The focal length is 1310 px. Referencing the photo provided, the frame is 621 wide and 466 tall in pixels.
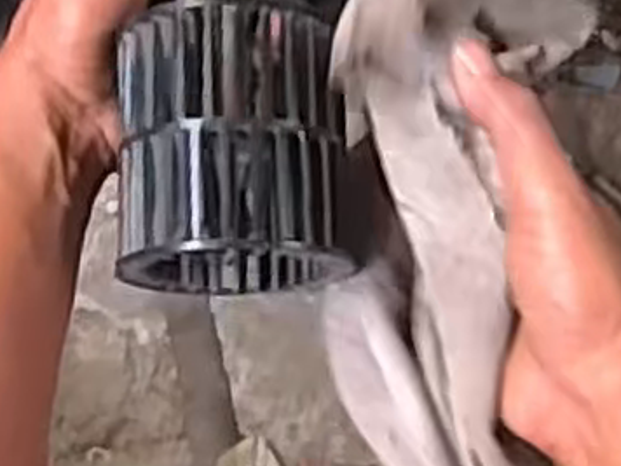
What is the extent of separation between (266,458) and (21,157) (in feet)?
1.395

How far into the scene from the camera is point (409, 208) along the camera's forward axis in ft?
1.568

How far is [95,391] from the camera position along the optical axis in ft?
2.772

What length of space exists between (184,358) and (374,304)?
1.245 feet

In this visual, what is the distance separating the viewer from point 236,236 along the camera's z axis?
1.446 ft

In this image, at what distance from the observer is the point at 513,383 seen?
0.459 metres

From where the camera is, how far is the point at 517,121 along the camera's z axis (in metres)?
0.435

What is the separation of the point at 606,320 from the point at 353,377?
0.114 m

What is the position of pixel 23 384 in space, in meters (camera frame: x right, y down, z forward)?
(-0.092, 0.049, 0.427)

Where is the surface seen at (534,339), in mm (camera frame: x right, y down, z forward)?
(77, 37, 445)

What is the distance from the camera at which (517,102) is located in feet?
1.430

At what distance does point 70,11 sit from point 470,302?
17.8cm

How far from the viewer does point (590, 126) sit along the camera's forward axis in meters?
0.818

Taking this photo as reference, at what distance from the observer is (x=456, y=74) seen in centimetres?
44.1

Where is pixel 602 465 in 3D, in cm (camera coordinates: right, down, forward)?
(9.9, 7.9, 43.7)

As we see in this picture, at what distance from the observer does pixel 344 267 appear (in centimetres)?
48.6

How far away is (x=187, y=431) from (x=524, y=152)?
1.534 ft

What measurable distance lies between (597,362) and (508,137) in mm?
81
